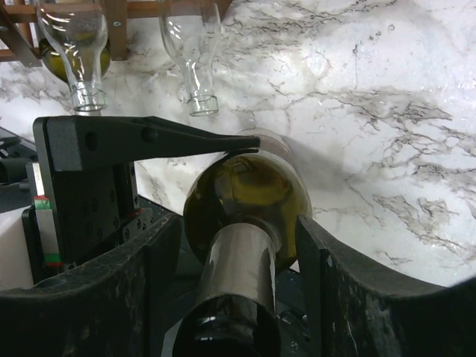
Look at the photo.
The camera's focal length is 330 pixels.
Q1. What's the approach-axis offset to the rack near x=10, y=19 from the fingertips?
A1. roughly 0.22 m

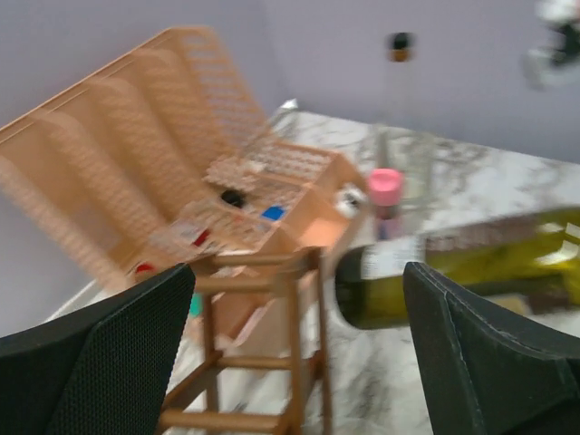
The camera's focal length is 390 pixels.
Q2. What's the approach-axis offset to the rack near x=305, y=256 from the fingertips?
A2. roughly 0.12 m

